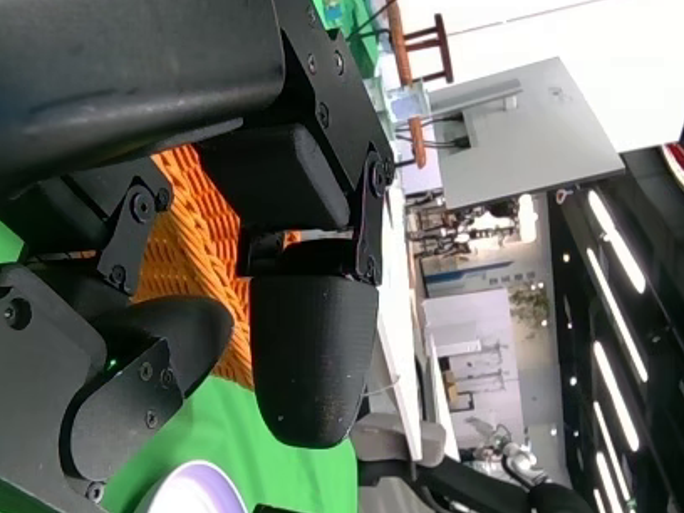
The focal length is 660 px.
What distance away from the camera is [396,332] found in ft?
4.603

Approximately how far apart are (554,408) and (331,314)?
252.70 inches

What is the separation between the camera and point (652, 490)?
6209mm

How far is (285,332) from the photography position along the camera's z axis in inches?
4.95

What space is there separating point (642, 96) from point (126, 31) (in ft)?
7.928

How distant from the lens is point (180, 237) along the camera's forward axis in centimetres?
31.5

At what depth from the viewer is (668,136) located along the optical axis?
2.375m

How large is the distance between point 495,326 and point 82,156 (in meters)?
5.858

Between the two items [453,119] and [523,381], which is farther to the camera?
[523,381]

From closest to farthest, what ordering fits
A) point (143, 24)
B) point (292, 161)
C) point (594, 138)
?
point (143, 24) → point (292, 161) → point (594, 138)

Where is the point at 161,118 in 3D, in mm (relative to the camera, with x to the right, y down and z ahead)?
(-21, -16, 74)

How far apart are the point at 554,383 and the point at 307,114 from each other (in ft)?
20.586

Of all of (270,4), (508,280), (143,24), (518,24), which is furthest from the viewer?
(508,280)

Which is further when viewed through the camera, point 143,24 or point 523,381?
point 523,381

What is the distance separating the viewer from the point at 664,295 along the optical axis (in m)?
5.704

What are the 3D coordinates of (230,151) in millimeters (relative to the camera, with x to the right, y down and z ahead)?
(-20, -19, 117)

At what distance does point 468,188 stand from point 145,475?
3.662 feet

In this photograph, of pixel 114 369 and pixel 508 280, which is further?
pixel 508 280

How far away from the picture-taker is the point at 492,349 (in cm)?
584.2

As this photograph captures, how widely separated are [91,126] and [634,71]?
232.7 centimetres

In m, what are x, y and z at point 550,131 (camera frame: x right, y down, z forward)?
(0.445, -0.267, 1.439)

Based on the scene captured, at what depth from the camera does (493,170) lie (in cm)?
141.6

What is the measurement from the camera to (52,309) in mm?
88
